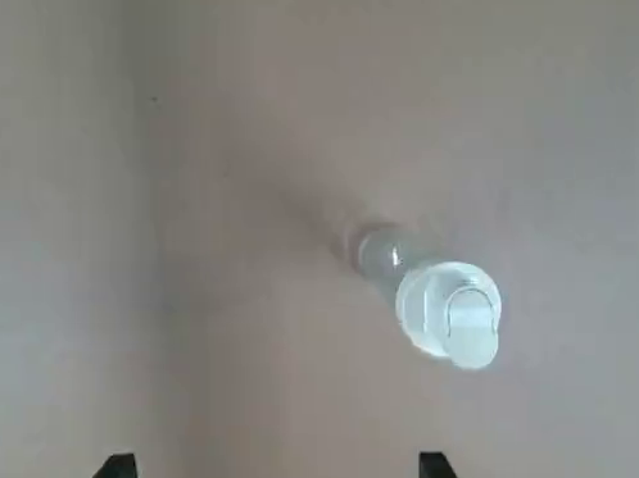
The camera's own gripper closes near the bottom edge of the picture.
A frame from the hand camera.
What do the fingertips have to move, sideways, up/down and forward/back, to reach the white cap seen at (449, 301)?
Answer:
8.3 cm to the right, 3.2 cm up, 11.7 cm forward
